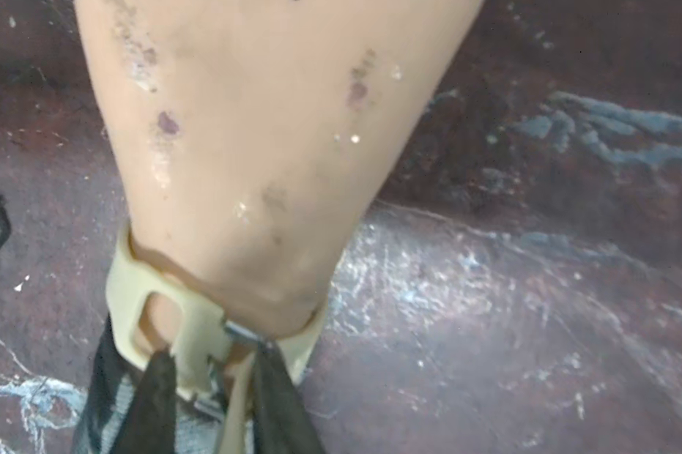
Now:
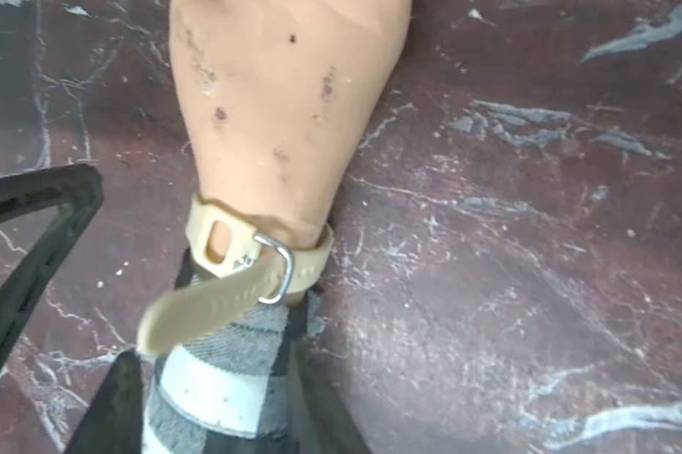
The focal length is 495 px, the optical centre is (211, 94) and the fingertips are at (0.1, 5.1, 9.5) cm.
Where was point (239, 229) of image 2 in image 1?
[195, 309]
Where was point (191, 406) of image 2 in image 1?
out of view
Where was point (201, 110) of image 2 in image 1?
[133, 112]
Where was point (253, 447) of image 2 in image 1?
out of view
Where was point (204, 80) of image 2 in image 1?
[136, 61]
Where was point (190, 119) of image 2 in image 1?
[115, 124]
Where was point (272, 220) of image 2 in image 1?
[251, 296]
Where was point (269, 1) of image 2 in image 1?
out of view
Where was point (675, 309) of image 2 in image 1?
out of view
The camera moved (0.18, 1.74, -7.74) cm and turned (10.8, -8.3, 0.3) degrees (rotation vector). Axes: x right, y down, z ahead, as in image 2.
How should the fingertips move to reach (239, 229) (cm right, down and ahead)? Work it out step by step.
Match in image 1: (195, 309)
Lens distortion: small
Without the rotation = (195, 309) rotated by (-10.8, 8.3, -0.3) degrees = (271, 433)
Shift in y = 433 - 229 = 204 px
Pixels from centre = 433 - 94 = 339 px
Depth = (focal length × move down - pixels from centre × move ahead) / shift = (495 × 1.74 - 339 × (-7.74)) / 204 = (861.3 - (-2623.86)) / 204 = 3485.16 / 204 = 17.1 cm
Right of the camera ≈ 1.0 cm
Down from the camera ≈ 4.4 cm
From the fingertips = (right, down, depth) - fingertips = (1.0, 4.4, 17.1) - (0.1, 5.1, 9.5) = (0.9, -0.7, 7.6) cm
Would closing now pinch that exact spot? no
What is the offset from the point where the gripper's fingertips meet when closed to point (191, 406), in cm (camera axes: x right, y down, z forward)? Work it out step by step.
Match in image 1: out of view, so can't triangulate
Estimated depth ≈ 16.7 cm
Right of the camera ≈ -0.7 cm
Down from the camera ≈ 9.8 cm
From the fingertips = (right, down, depth) - fingertips = (-0.7, 9.8, 16.7) - (0.1, 5.1, 9.5) = (-0.8, 4.7, 7.2) cm
Would closing now pinch that exact spot? no
